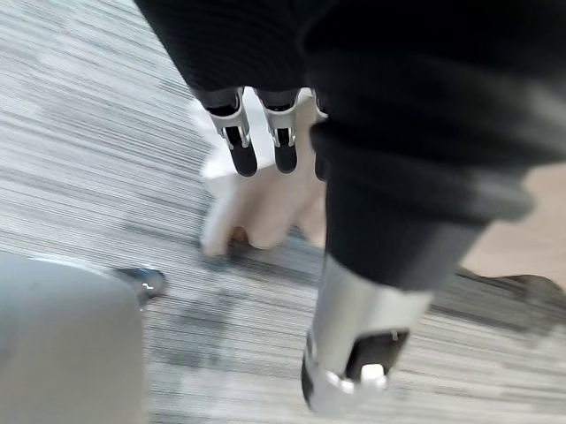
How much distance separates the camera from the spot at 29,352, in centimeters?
13.4 cm

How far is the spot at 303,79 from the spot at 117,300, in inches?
6.4 in

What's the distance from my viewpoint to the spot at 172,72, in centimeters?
53.9 cm

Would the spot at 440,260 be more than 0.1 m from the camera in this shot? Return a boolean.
False

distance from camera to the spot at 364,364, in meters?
0.081 m

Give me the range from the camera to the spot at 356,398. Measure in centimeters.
8.9 cm

